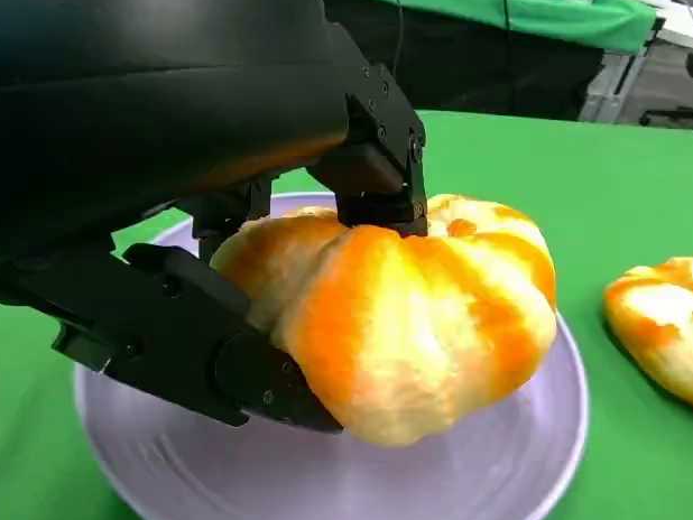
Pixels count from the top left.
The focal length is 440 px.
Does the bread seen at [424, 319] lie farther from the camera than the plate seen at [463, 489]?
no

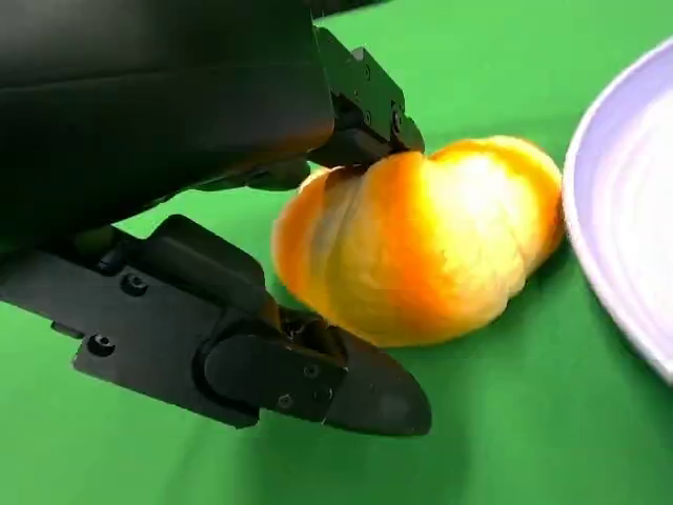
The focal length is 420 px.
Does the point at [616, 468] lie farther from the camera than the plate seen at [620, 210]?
no

